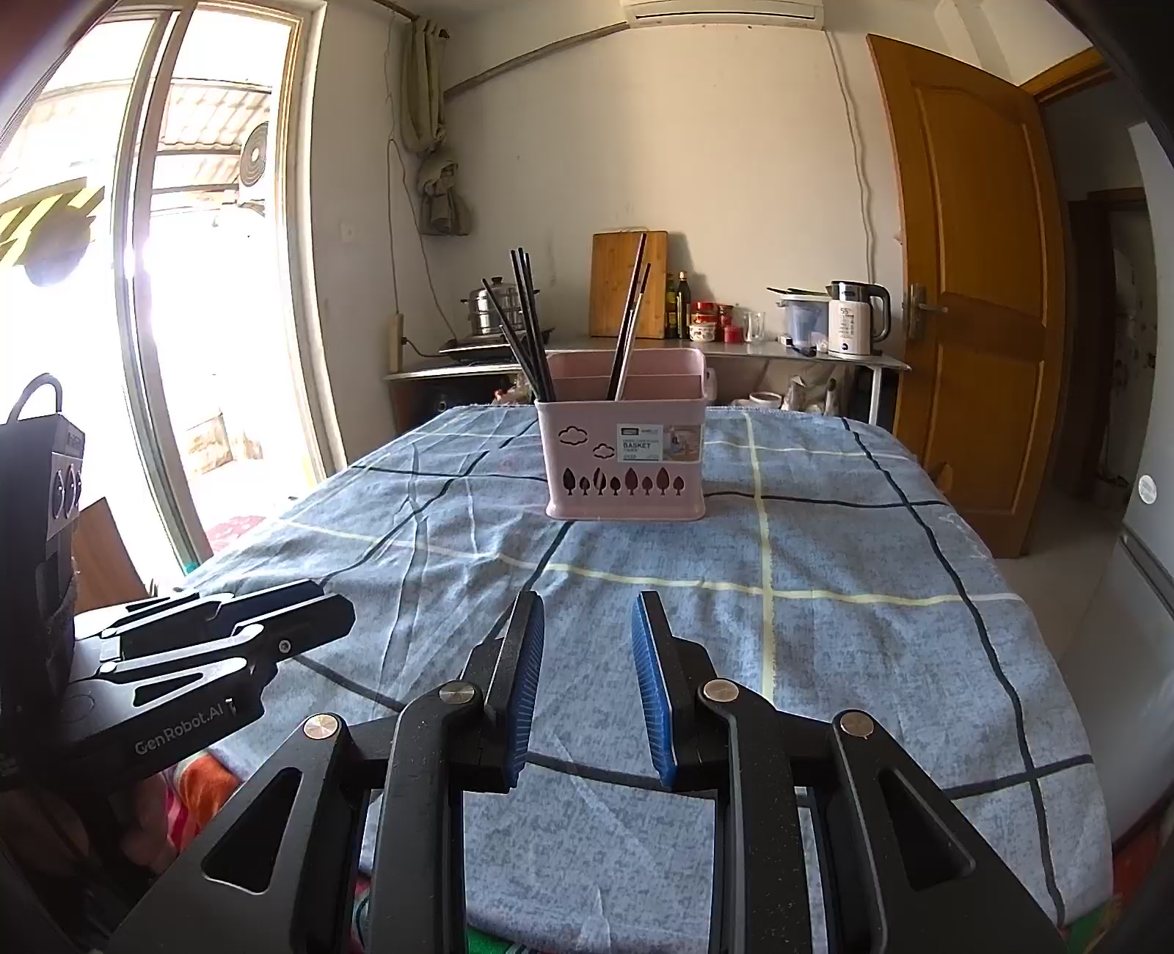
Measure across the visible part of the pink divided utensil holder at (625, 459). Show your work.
Physical size ≈ 13.9 cm
Edge pixels: (541, 434), (703, 434)
Apparent size = 703 − 541 = 162 px
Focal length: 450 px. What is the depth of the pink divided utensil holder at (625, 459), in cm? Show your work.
Distance from the camera = focal length × physical size ÷ apparent size = 450 × 13.9 ÷ 162 = 38.6 cm
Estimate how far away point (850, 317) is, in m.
1.086
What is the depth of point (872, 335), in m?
1.097
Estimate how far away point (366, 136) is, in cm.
117.7
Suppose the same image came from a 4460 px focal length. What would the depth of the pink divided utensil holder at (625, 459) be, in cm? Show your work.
Distance from the camera = focal length × physical size ÷ apparent size = 4460 × 13.9 ÷ 162 = 382.7 cm
